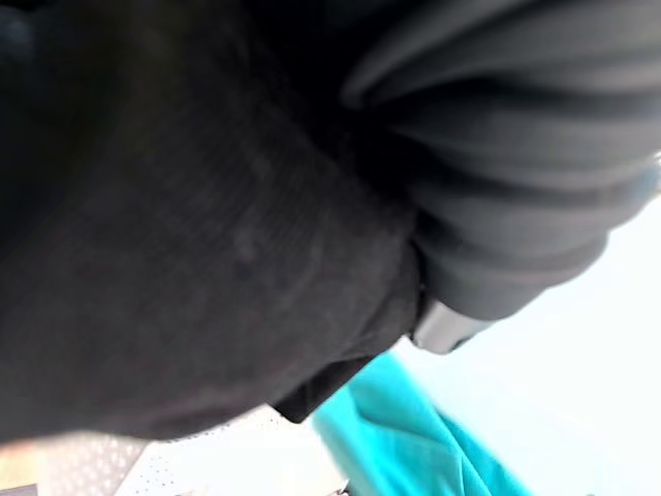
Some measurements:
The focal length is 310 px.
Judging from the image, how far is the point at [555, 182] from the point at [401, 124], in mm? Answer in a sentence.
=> The point at [555, 182] and the point at [401, 124] sit about 32mm from each other.
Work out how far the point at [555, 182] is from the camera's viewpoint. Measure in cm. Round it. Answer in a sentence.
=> The point at [555, 182] is at a depth of 6cm.
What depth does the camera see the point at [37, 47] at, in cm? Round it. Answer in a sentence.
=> Looking through the camera, the point at [37, 47] is about 4cm away.
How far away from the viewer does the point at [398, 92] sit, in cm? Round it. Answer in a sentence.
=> The range from the camera to the point at [398, 92] is 6cm.
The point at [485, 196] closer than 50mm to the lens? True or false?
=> false
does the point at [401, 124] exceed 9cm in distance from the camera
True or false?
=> false
